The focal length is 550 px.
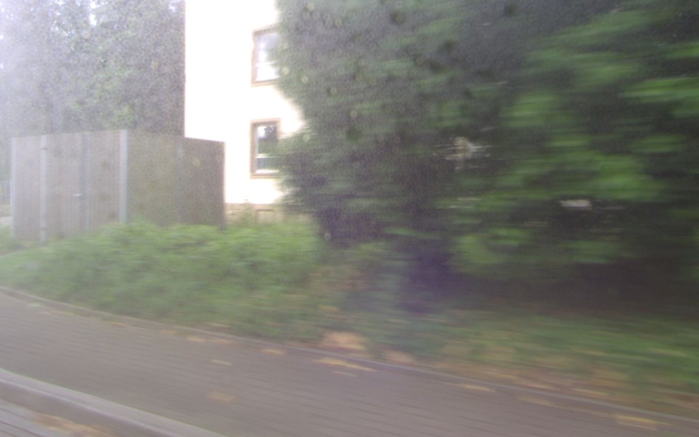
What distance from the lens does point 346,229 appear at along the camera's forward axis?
571 cm

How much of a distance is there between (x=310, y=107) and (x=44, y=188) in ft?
33.4

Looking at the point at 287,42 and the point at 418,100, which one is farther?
the point at 287,42

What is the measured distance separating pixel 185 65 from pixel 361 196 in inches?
974

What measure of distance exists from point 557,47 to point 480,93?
641 mm

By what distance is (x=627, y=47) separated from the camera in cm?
375

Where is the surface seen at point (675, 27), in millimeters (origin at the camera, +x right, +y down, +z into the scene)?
(2090, -1186, 3638)

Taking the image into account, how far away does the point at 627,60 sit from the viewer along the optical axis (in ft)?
12.3

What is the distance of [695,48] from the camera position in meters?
3.58

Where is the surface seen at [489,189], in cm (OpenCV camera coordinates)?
(117, -24, 472)

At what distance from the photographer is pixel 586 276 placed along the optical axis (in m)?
7.15

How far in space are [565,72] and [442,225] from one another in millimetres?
1607

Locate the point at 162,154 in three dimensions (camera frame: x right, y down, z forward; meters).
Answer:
(-4.25, -1.39, 12.10)

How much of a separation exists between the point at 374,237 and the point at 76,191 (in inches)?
317

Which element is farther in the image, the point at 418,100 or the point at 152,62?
the point at 152,62

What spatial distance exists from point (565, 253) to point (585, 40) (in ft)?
5.36

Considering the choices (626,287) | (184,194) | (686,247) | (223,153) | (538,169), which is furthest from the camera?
(223,153)

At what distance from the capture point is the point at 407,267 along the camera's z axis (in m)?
5.12

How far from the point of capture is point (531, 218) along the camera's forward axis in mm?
4515

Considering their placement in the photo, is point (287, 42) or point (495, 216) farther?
point (287, 42)

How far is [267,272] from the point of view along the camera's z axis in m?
7.55

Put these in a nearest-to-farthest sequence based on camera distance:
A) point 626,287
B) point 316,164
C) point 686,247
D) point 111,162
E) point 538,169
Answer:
1. point 538,169
2. point 686,247
3. point 316,164
4. point 626,287
5. point 111,162

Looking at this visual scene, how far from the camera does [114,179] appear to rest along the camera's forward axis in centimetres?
1139
